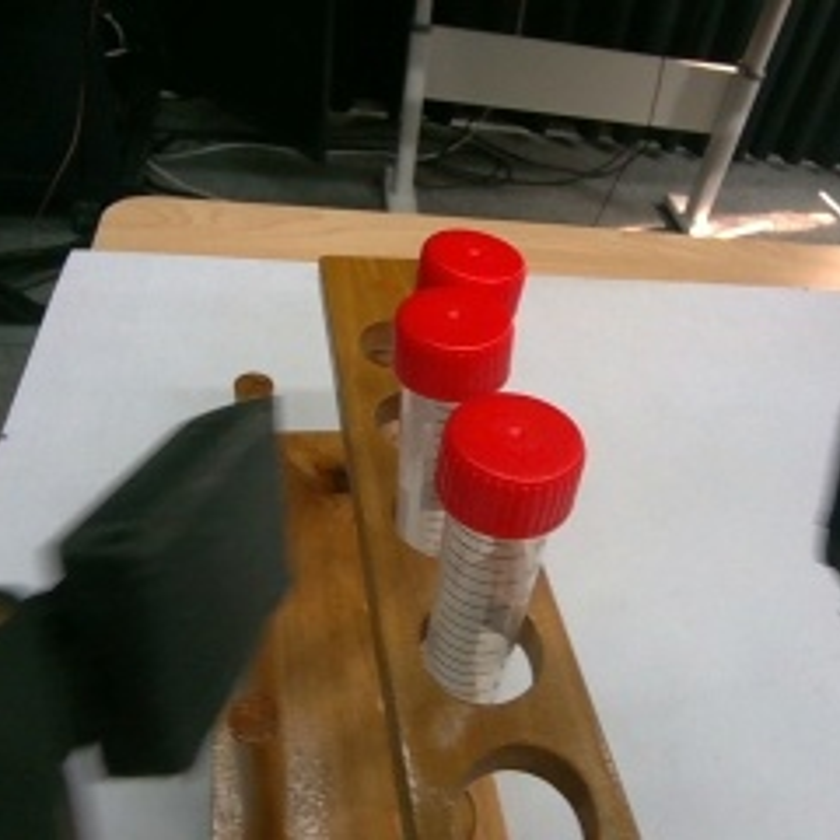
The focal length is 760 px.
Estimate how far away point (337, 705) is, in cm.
19.6
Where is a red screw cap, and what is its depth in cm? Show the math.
Location: (467, 257)
Opposite edges: (420, 253), (522, 279)
Apparent size = √((522 - 420)² + (279 - 253)²) = 105 px
Physical size ≈ 2.0 cm
Depth = focal length · physical size / apparent size = 760 · 2.0 / 105 = 14.5 cm
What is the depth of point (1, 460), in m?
0.254
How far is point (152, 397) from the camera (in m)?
0.289
